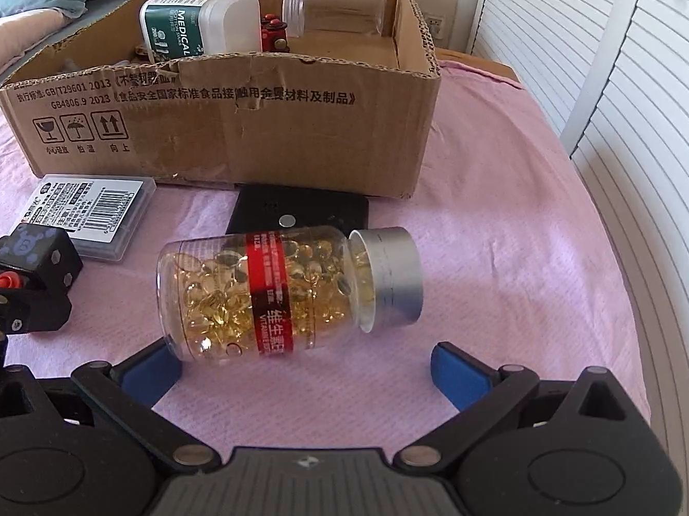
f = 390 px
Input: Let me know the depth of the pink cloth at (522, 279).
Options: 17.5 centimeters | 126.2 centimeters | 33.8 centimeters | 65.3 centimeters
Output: 17.5 centimeters
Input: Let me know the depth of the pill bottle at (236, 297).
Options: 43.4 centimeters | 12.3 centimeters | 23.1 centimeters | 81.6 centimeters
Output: 12.3 centimeters
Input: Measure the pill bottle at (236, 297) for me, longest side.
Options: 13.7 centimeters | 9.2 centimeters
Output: 9.2 centimeters
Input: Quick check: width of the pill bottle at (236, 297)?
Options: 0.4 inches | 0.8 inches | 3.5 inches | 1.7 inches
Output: 1.7 inches
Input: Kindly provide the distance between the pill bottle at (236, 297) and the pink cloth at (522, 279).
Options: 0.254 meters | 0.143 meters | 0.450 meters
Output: 0.143 meters
